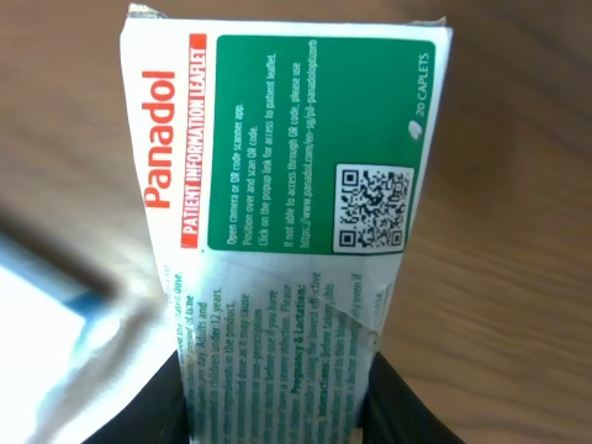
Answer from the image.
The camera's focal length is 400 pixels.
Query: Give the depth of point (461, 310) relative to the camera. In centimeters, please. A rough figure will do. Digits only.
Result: 23
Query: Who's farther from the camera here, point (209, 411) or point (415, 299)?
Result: point (415, 299)
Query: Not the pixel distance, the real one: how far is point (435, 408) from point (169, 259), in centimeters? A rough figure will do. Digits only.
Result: 23
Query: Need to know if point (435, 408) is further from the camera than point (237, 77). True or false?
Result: True
